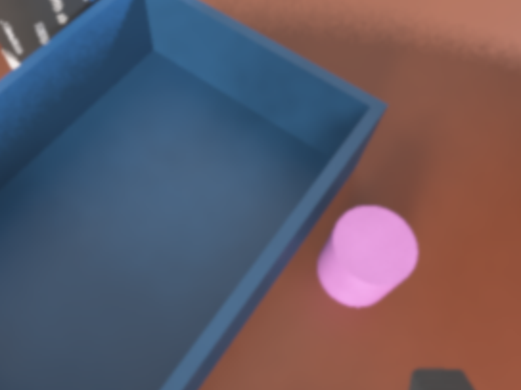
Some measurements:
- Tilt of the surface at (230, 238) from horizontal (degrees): 0
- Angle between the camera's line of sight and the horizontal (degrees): 64
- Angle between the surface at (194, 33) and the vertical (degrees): 0
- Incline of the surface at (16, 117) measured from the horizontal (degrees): 90
